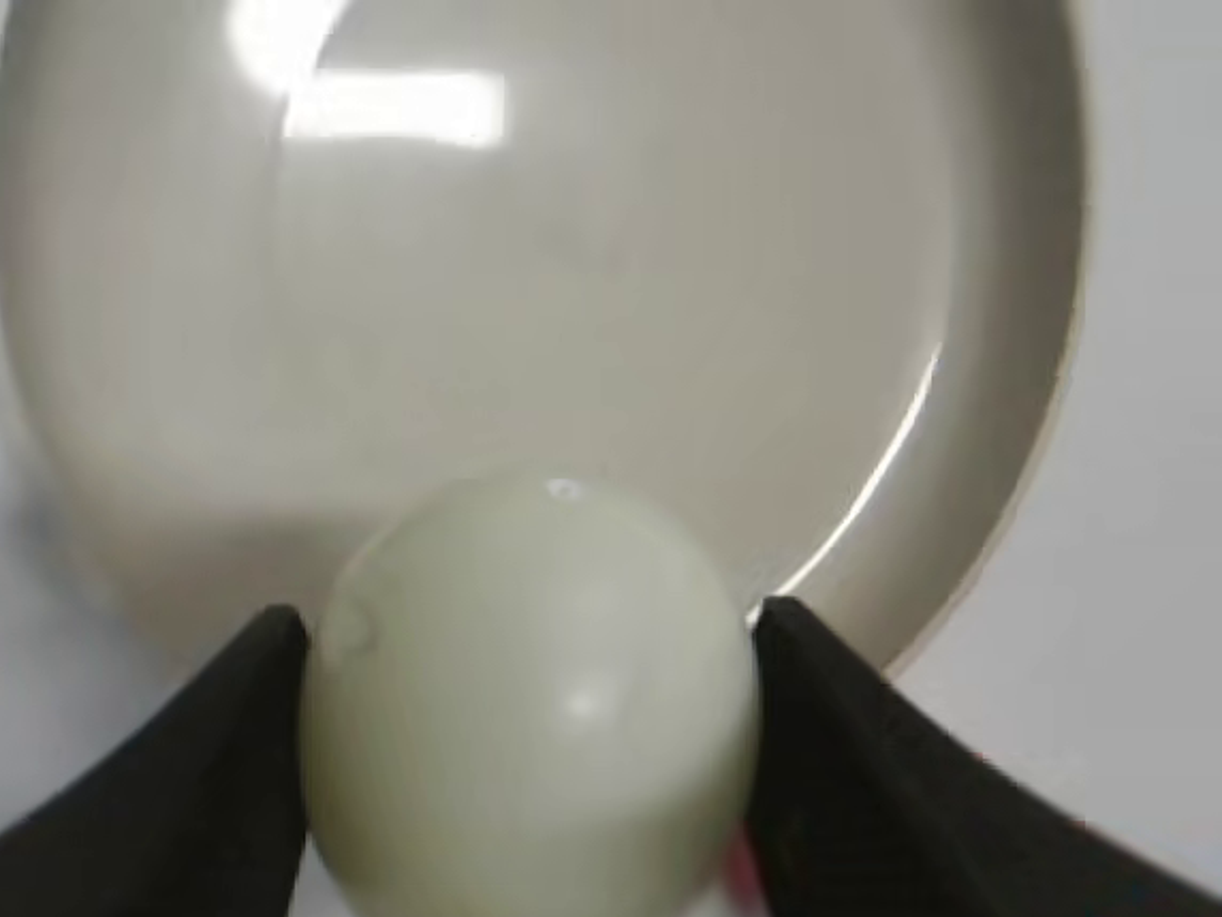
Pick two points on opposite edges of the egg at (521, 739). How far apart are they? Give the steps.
Real span ≈ 4.5 cm
Endpoints: (302, 707), (752, 774)
Span in pixels = √((752 − 302)² + (774 − 707)²) = 455 px
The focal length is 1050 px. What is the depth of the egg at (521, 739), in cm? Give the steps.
Depth = focal length × real span ÷ span in pixels = 1050 × 4.5 ÷ 455 = 10.4 cm
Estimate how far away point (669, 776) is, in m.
0.098
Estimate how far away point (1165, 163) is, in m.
0.246
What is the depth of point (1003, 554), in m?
0.241
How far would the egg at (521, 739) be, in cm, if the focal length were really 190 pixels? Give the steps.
Depth = focal length × real span ÷ span in pixels = 190 × 4.5 ÷ 455 = 1.9 cm
